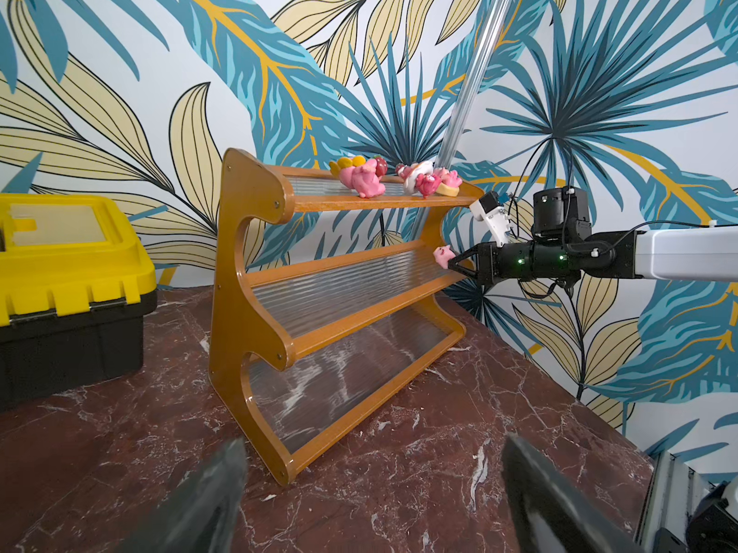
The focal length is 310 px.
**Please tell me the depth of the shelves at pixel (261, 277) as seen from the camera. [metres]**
0.415 metres

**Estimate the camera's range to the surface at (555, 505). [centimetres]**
6.8 centimetres

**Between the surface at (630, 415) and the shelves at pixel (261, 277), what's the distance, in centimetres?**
78.6 centimetres

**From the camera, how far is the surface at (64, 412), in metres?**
0.361 metres

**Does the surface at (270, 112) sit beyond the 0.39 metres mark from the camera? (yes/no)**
Yes

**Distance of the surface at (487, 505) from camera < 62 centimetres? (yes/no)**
Yes

